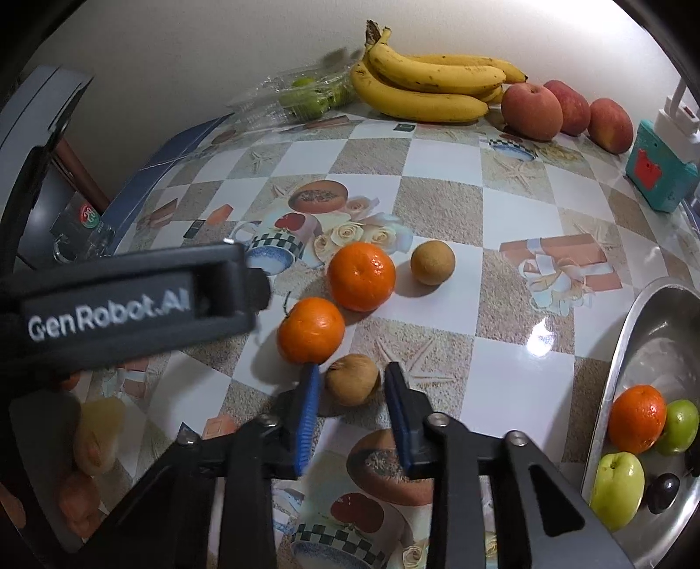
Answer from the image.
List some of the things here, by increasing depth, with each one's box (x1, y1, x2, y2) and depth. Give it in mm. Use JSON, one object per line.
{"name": "brown round fruit", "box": [326, 354, 380, 407], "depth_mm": 116}
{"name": "brown round fruit", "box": [410, 240, 456, 286], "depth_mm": 136}
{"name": "brown round fruit", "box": [288, 180, 348, 214], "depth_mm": 209}
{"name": "yellow banana bunch", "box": [350, 55, 488, 123], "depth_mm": 232}
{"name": "clear plastic bag", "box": [227, 61, 355, 132], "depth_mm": 265}
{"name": "green fruit", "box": [329, 81, 351, 109], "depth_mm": 276}

